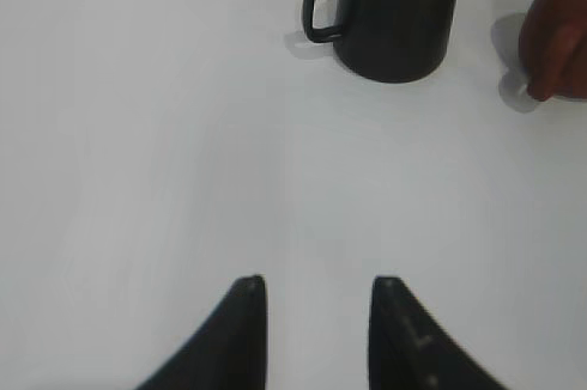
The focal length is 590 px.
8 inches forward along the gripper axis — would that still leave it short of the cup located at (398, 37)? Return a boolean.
True
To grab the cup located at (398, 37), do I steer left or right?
right
